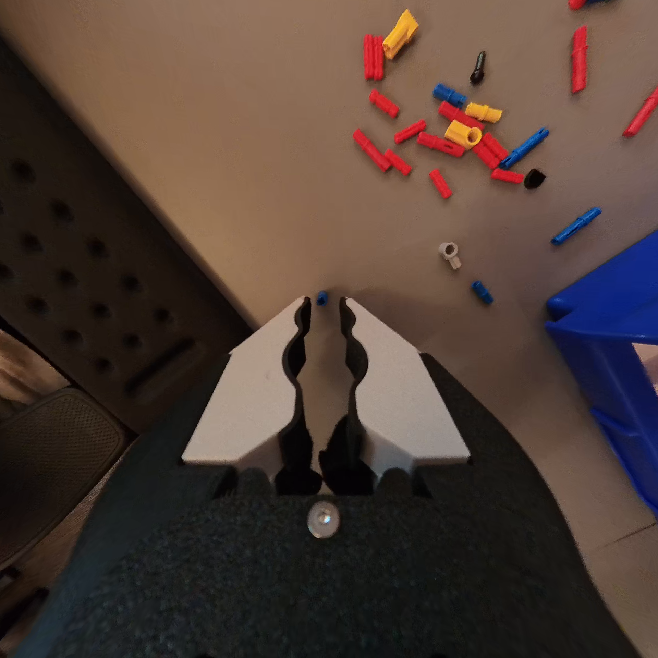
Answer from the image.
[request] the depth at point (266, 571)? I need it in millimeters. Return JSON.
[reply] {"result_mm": 43}
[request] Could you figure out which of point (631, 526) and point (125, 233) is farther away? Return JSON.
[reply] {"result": "point (631, 526)"}
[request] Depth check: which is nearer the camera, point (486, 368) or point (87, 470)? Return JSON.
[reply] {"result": "point (486, 368)"}
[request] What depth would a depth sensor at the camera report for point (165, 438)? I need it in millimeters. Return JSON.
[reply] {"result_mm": 68}
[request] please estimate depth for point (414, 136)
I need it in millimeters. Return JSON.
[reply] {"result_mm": 140}
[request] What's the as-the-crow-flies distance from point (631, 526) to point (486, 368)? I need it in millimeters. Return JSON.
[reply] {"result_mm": 184}
